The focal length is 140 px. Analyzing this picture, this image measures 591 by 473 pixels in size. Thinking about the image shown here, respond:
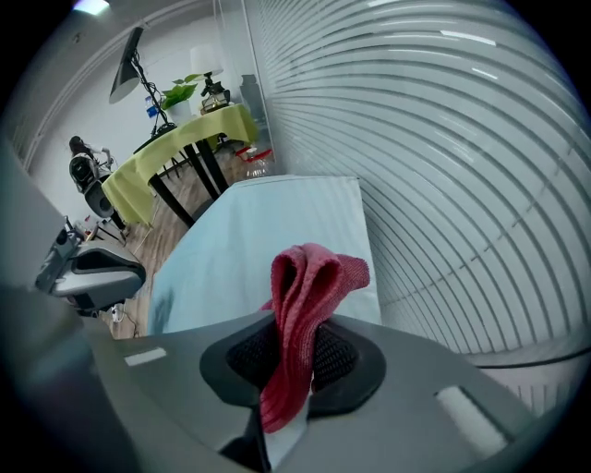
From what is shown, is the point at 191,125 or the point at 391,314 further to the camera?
the point at 191,125

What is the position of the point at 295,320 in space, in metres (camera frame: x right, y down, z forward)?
(0.000, 0.047, 0.073)

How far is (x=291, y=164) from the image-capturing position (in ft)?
2.223

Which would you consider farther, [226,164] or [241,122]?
[226,164]

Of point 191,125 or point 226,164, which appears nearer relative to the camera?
point 191,125

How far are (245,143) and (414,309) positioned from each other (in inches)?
40.60

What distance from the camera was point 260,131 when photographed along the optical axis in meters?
0.817

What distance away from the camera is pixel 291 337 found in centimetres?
7.2

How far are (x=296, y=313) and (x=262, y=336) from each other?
0.025 meters

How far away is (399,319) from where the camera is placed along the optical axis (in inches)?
10.53

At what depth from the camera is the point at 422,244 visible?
180 millimetres

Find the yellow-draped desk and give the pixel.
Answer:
[174, 152]

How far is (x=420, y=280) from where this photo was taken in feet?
0.648

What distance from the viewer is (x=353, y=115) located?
0.678ft

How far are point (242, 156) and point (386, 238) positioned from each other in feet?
2.691

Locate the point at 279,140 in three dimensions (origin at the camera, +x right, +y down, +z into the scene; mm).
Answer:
(-95, -558, 708)

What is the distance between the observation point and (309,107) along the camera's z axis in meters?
0.312

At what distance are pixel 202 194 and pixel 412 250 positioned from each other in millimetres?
1887
